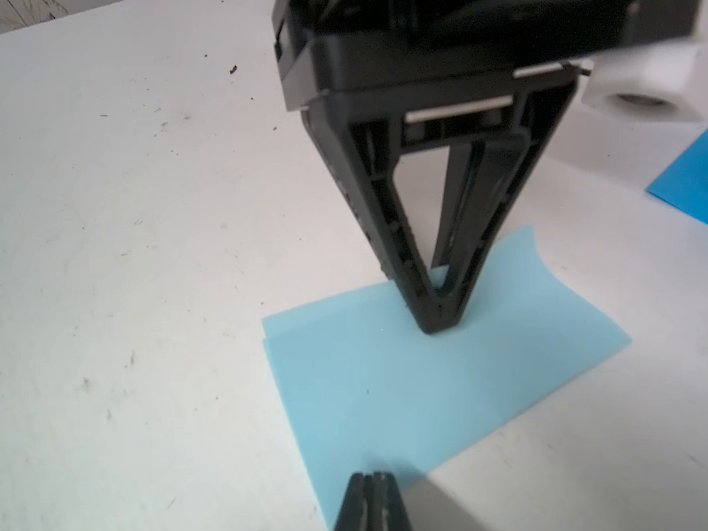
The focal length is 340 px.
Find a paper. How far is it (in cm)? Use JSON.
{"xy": [394, 395], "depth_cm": 11.8}
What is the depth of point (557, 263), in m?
0.147
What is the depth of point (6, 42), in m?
0.327
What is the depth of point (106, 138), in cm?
22.1
